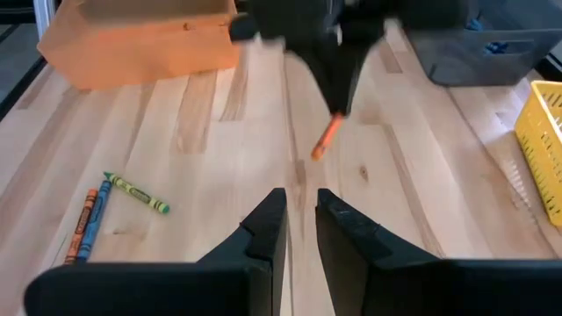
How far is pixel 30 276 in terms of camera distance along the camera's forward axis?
0.246m

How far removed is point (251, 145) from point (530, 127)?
11.61 inches

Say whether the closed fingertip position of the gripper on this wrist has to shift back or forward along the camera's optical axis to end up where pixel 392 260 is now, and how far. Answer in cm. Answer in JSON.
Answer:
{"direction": "back", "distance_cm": 5.0}

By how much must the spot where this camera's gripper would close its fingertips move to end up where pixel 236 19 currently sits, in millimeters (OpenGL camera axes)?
(-47, 137, -138)

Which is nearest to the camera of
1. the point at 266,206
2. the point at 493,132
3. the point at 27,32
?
the point at 266,206

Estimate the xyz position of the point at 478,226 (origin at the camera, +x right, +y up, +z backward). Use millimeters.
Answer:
(183, -64, -260)

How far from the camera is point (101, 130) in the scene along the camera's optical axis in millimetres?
351

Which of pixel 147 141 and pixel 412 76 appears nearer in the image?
pixel 147 141

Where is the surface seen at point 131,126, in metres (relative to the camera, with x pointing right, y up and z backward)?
(-0.183, 0.036, -0.353)

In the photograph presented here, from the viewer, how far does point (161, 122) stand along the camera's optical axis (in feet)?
1.169

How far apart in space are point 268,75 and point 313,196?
0.201 m

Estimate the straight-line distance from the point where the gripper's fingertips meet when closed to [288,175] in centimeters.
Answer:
19.2

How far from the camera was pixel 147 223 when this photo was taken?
273mm

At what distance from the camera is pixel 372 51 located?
43.5 centimetres

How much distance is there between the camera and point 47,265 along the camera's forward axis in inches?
9.88

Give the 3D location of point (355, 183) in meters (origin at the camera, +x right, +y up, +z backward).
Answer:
(0.078, -0.028, -0.292)

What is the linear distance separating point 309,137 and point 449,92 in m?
0.202

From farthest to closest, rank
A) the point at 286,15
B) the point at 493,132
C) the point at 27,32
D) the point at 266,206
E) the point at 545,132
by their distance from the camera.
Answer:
the point at 27,32
the point at 493,132
the point at 545,132
the point at 286,15
the point at 266,206

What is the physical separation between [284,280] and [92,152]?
0.262m

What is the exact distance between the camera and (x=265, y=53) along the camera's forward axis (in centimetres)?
44.1

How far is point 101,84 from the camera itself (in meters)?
0.396

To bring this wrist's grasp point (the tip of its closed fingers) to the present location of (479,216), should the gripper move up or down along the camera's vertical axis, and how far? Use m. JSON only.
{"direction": "down", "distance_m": 0.038}

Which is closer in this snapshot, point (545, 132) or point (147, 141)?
point (545, 132)

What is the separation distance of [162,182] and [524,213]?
35.6cm

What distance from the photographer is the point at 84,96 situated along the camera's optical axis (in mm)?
391

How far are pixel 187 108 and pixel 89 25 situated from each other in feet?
0.888
